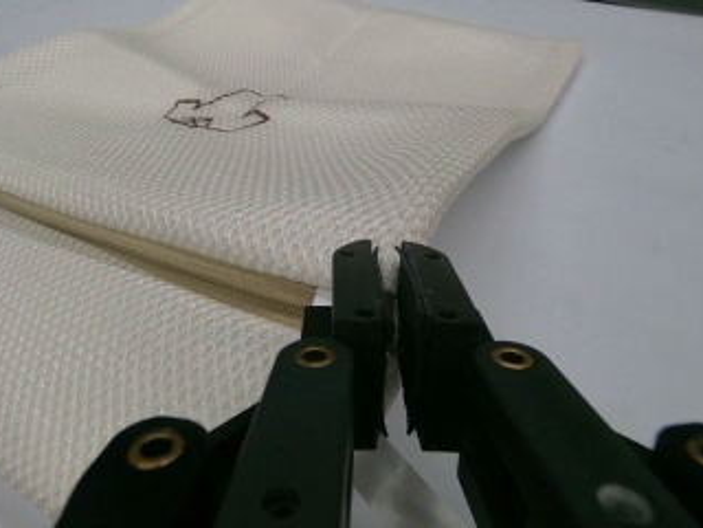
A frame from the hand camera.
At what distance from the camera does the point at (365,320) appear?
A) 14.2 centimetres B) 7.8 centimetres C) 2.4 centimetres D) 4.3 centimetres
B
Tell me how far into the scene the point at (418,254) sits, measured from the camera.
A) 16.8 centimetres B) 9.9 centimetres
B
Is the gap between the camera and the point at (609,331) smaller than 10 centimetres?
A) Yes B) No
B
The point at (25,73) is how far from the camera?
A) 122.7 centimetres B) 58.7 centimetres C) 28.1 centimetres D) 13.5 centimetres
C
